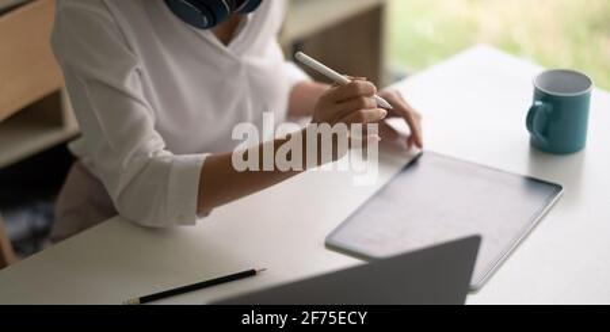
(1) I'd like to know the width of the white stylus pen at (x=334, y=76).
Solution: Approx. 0.01 m.
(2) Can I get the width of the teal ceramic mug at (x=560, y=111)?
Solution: Approx. 0.07 m.
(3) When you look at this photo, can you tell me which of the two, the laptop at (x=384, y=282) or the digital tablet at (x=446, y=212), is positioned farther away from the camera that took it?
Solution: The digital tablet.
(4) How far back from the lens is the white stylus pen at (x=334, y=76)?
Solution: Approx. 1.60 m.
